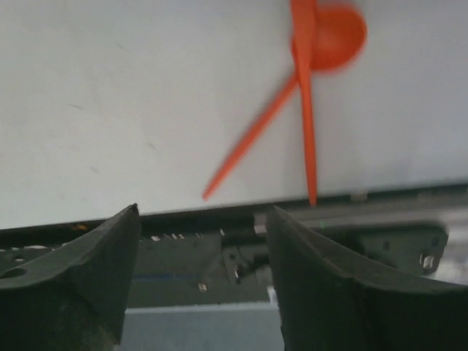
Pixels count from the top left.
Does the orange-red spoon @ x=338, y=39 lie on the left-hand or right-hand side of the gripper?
right
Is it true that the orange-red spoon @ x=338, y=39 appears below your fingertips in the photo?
no
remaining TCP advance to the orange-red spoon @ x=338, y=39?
~9.3 centimetres
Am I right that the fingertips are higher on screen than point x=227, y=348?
yes
